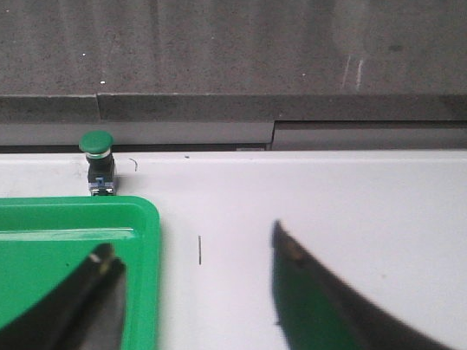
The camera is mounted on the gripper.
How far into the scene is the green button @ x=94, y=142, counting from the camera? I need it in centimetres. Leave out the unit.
47.9
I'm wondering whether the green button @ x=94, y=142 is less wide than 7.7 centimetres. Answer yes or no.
yes
